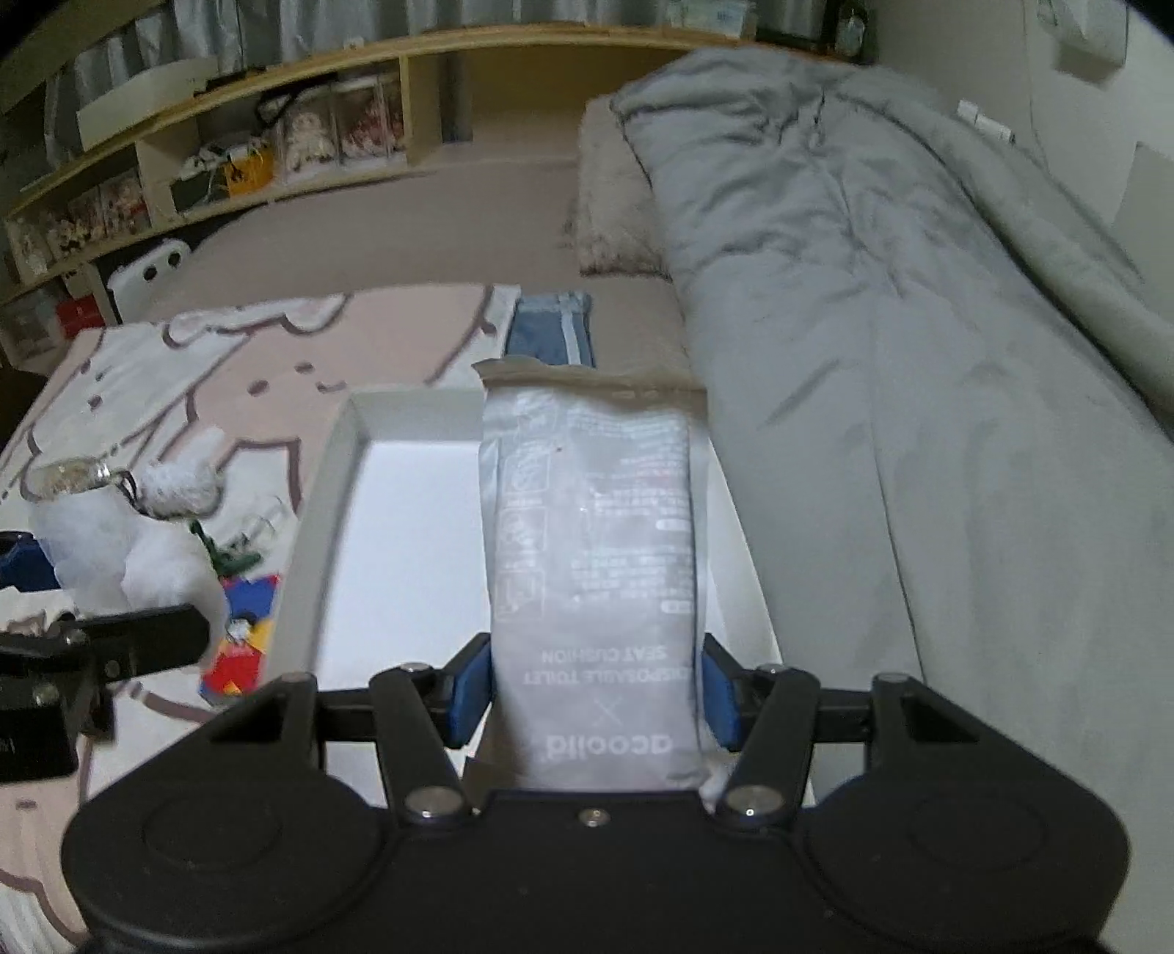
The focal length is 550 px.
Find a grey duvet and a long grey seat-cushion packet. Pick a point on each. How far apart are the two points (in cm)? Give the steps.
Grey duvet: at (916, 366), depth ≈ 30.3 cm
Long grey seat-cushion packet: at (591, 543), depth ≈ 12.4 cm
Gap across the image ≈ 23.0 cm
Depth gap = 30.3 − 12.4 = 17.9 cm
Distance = √(gap across the image² + depth gap²) = √(23.0² + 17.9²) = 29.1 cm
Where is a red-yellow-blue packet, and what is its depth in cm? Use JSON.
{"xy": [245, 638], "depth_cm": 28.8}
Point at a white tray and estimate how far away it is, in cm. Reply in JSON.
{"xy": [322, 478], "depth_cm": 32.6}
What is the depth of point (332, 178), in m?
0.885
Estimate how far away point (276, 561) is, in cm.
34.6
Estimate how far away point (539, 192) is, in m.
0.824
